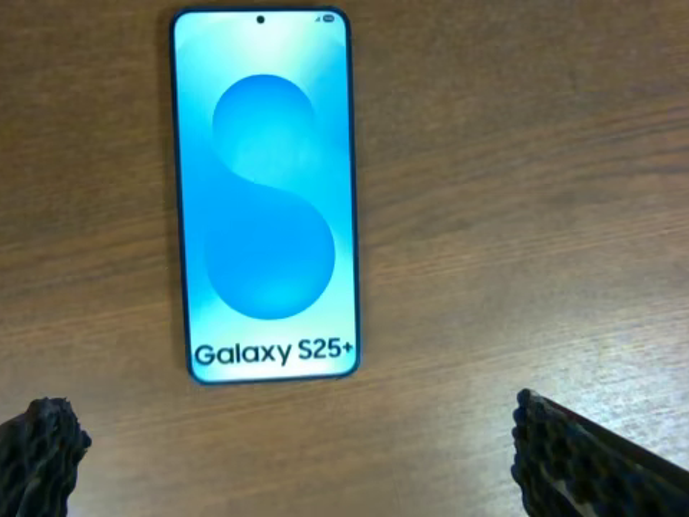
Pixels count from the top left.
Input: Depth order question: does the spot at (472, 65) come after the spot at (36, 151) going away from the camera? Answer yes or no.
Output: Yes
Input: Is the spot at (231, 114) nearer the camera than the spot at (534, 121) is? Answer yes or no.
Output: Yes
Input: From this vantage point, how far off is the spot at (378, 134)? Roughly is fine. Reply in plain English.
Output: From the viewpoint of this photo, the spot at (378, 134) is 209 mm away.
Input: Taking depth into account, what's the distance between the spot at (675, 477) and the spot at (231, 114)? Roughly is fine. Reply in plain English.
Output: As the crow flies, the spot at (675, 477) to the spot at (231, 114) is 175 mm.
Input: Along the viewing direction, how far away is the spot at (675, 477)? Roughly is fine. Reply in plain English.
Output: Relative to the camera, the spot at (675, 477) sits at a depth of 66 mm.
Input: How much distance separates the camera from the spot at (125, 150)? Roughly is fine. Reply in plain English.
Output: Measured from the camera, the spot at (125, 150) is 188 mm away.
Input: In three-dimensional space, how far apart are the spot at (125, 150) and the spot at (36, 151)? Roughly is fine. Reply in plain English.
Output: Between the spot at (125, 150) and the spot at (36, 151), the distance is 36 mm.
